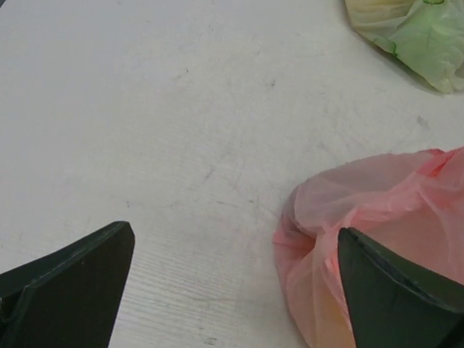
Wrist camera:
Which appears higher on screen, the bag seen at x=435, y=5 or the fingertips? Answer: the bag seen at x=435, y=5
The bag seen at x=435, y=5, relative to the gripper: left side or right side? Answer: right
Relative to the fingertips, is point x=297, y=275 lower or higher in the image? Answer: lower
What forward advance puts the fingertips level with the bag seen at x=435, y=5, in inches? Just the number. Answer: 14.4
